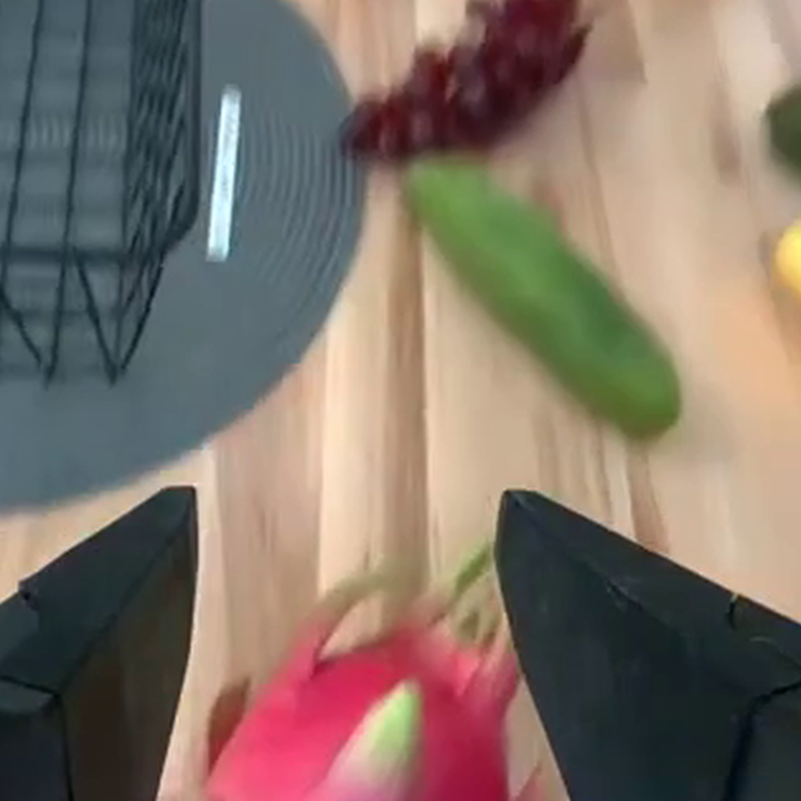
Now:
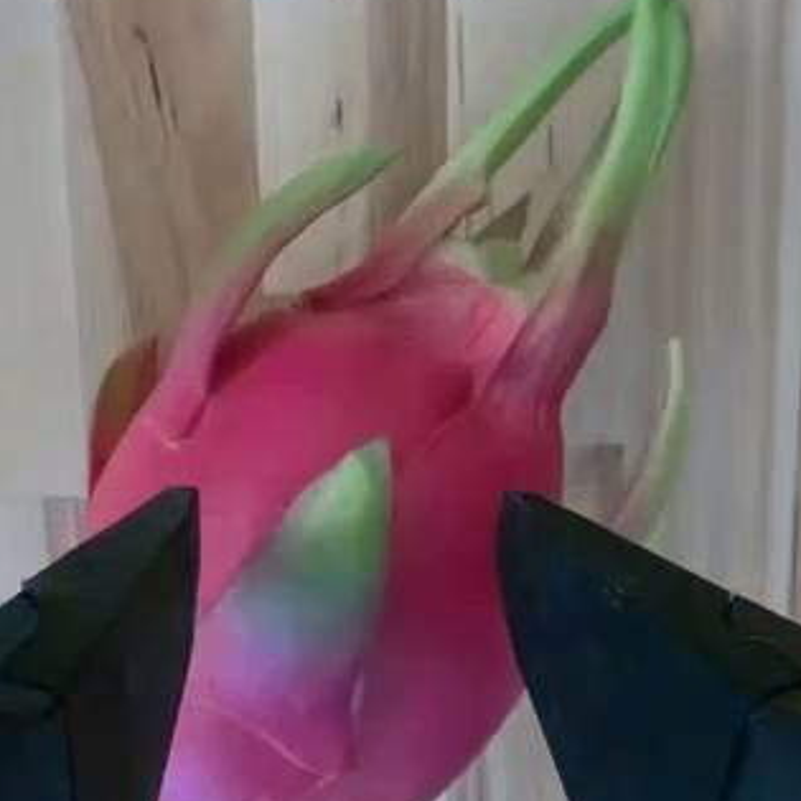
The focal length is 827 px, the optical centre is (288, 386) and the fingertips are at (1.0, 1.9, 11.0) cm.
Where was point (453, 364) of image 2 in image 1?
[444, 681]
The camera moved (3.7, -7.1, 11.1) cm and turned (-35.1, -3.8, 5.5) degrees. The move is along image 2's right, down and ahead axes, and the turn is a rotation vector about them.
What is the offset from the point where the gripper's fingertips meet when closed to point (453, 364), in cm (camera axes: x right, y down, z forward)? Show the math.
In image 1: (444, 681)
Lens distortion: small
With the camera's turn undone = (444, 681) rotated by (35.1, 3.8, -5.5) degrees = (503, 139)
Disparity in y = 139 - 364 = -225 px
Pixels from centre = 139 - 386 = -247 px
Depth = (focal length * move down - pixels from centre * move ahead) / disparity = (827 * (-7.1) - (-247) * 11.1) / (-225) = (-5871.7 - (-2741.7)) / (-225) = -3130 / (-225) = 13.9 cm
Right of the camera = (x - centre x) * depth / focal length = (453 - 288) * 13.9 / 827 = 2.8 cm
Down from the camera = (y - centre y) * depth / focal length = (364 - 386) * 13.9 / 827 = -0.4 cm
From the fingertips = (right, down, depth) - fingertips = (2.8, -0.4, 13.9) - (1.0, 1.9, 11.0) = (1.8, -2.3, 2.9) cm
Between the fingers? no
